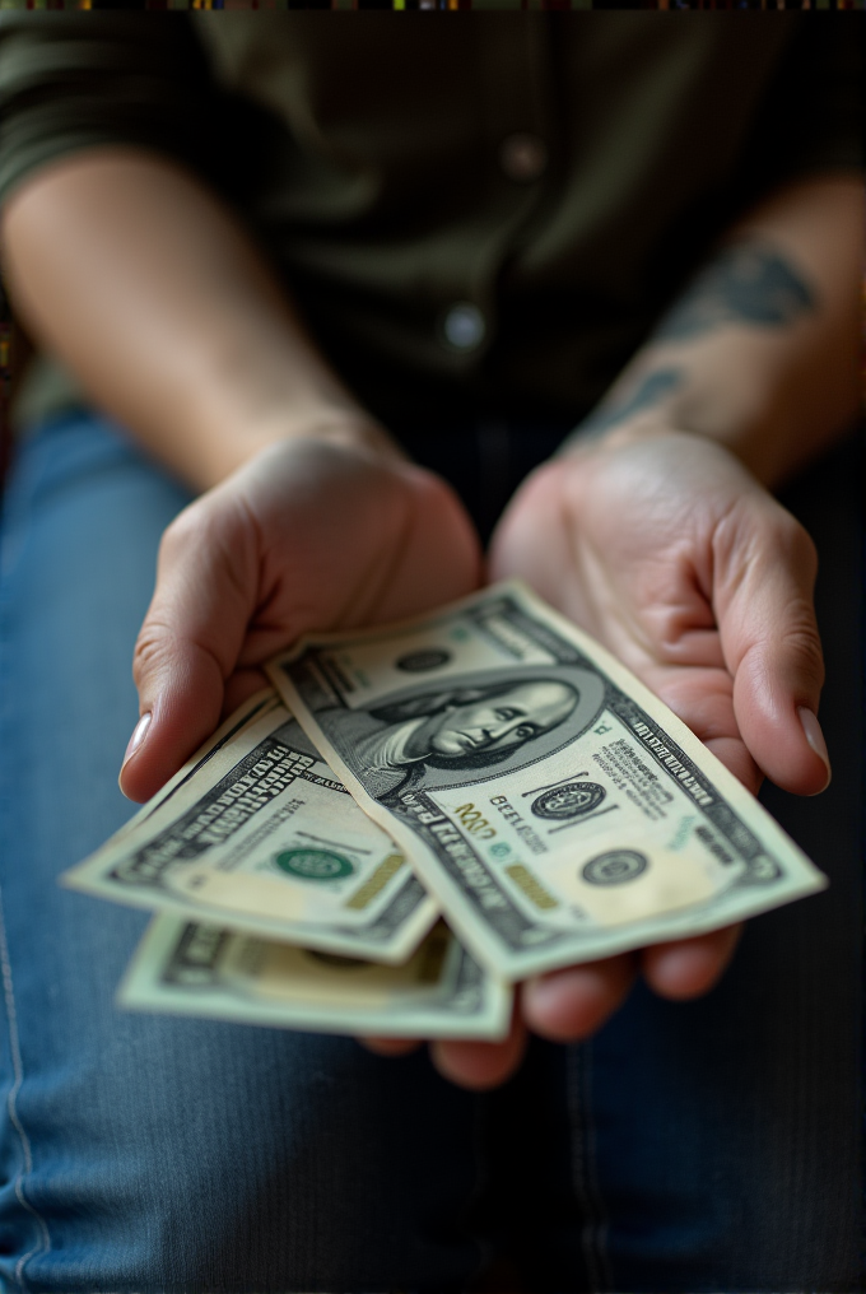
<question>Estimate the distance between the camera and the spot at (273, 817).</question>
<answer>Roughly 33.3 cm.</answer>
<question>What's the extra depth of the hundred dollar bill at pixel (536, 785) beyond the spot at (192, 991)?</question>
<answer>The hundred dollar bill at pixel (536, 785) sits 5.9 cm further back.</answer>
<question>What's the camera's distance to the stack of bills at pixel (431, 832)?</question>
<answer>That's 33.1 cm.</answer>
